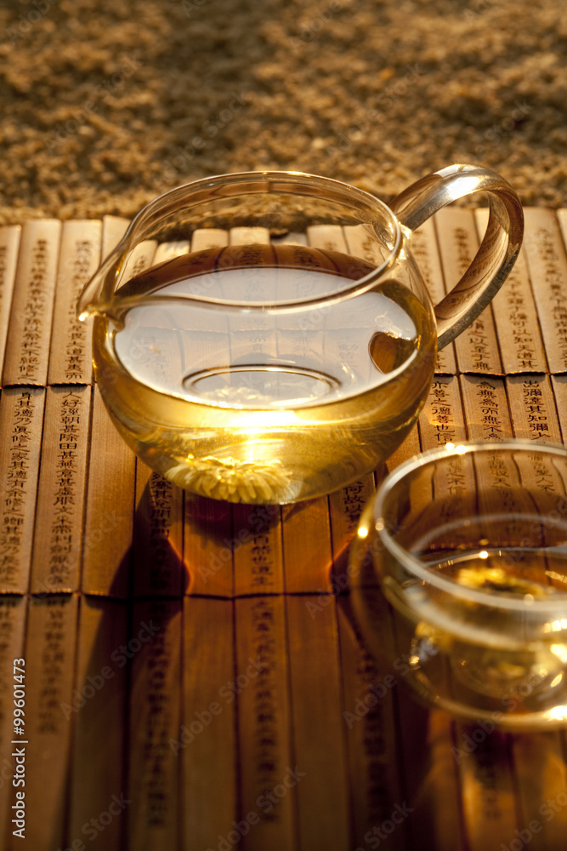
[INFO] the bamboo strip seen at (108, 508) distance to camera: 383 millimeters
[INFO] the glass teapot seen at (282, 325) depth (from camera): 374 millimeters
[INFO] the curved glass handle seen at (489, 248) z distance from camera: 401 millimeters
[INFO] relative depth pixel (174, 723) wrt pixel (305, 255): -77 millimeters
